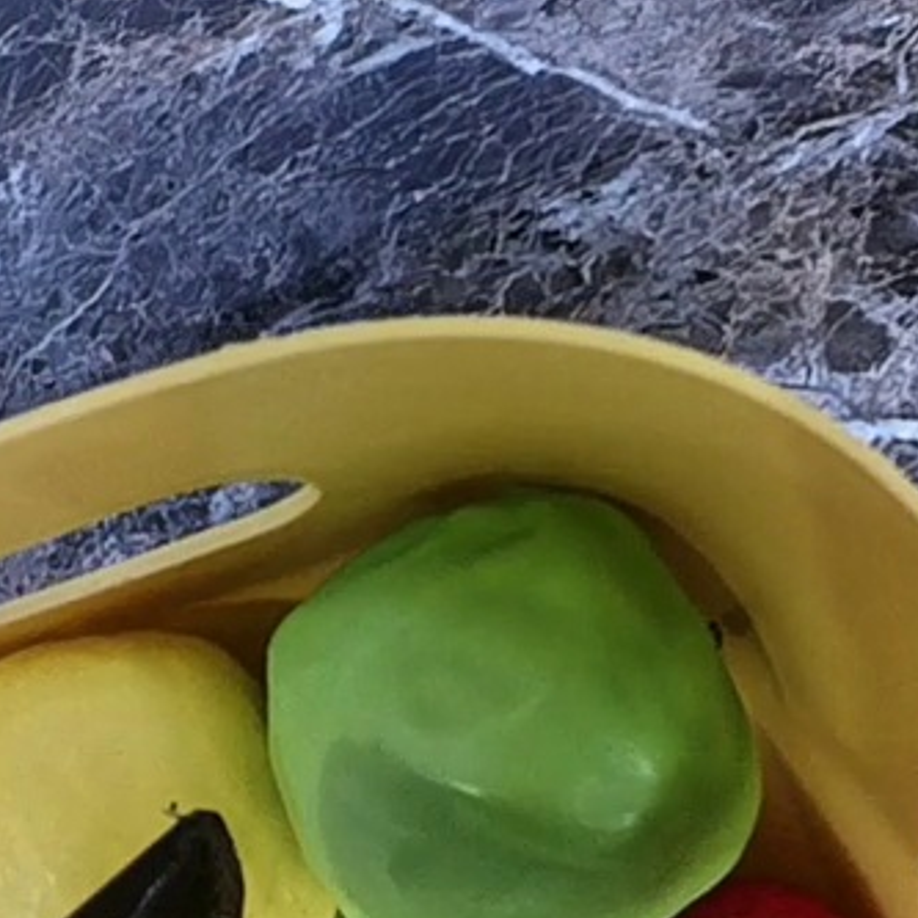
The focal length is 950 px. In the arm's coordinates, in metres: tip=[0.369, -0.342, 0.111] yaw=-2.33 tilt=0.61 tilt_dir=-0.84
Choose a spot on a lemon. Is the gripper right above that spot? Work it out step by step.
Lemon: pixel (59, 759)
Going straight down, the gripper lands at: (579, 815)
Offset right in the picture ≈ -0.077 m
Offset up in the picture ≈ 0.001 m
Picture right, in the arm's axes = (cos(yaw), sin(yaw)) = (cos(-2.33), sin(-2.33)) = (-0.688, -0.725)
Picture up, in the arm's axes = (-sin(yaw), cos(yaw)) = (0.725, -0.688)
Move = offset right · picture right + offset up · picture up = -0.077 · (-0.688, -0.725) + 0.001 · (0.725, -0.688) = (0.054, 0.055) m
New position = tip + move = (0.369, -0.342) + (0.054, 0.055) = (0.423, -0.287) m
Distance to move = √(0.054² + 0.055²) = 0.077 m
Lined up (within 0.02 m)? 0.077 ≥ 0.02, so no
